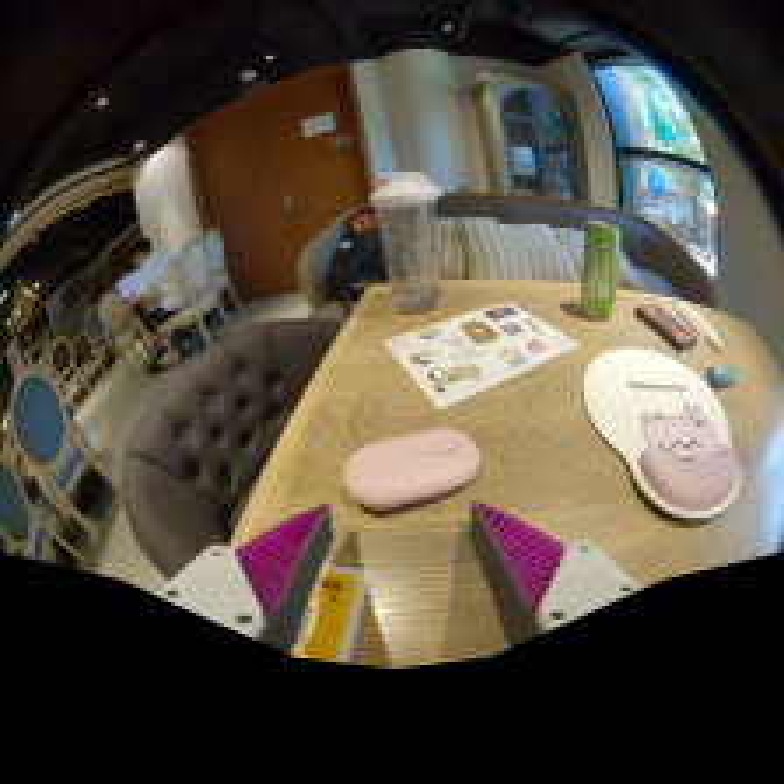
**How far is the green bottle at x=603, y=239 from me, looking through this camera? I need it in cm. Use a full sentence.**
The camera is separated from the green bottle at x=603, y=239 by 30.2 cm.

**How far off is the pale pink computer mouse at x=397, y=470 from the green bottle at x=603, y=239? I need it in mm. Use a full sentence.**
The 3D distance between the green bottle at x=603, y=239 and the pale pink computer mouse at x=397, y=470 comes to 398 mm.

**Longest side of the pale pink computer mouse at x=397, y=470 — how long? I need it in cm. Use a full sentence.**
The true length of the pale pink computer mouse at x=397, y=470, not its pixel size, is 10.3 cm.

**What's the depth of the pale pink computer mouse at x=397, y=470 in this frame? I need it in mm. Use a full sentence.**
The pale pink computer mouse at x=397, y=470 sits 222 mm from the camera.

